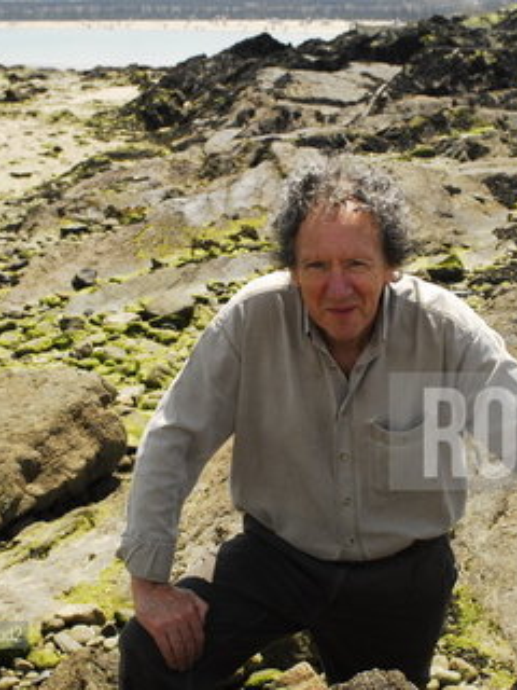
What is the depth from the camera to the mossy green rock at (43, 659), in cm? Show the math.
Edges: (26, 658), (60, 658)
Actual size across the view ≈ 18.1 cm
Size in pixels = 60 − 26 = 34 px
Focal length ≈ 960 px
Distance from the camera = focal length × actual size ÷ size in pixels = 960 × 18.1 ÷ 34 = 511.1 cm
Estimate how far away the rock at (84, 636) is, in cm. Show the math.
Edges: (67, 633), (100, 635)
Actual size across the view ≈ 18.2 cm
Size in pixels = √((100 − 67)² + (635 − 633)²) = 33 px
Distance from the camera = focal length × actual size ÷ size in pixels = 960 × 18.2 ÷ 33 = 529.5 cm
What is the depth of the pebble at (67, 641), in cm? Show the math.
Edges: (57, 632), (75, 652)
Actual size across the view ≈ 14.5 cm
Size in pixels = √((75 − 57)² + (652 − 632)²) = 27 px
Distance from the camera = focal length × actual size ÷ size in pixels = 960 × 14.5 ÷ 27 = 515.6 cm
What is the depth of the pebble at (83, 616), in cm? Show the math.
Edges: (54, 615), (104, 613)
Actual size across the view ≈ 28.3 cm
Size in pixels = √((104 − 54)² + (615 − 613)²) = 50 px
Distance from the camera = focal length × actual size ÷ size in pixels = 960 × 28.3 ÷ 50 = 543.4 cm
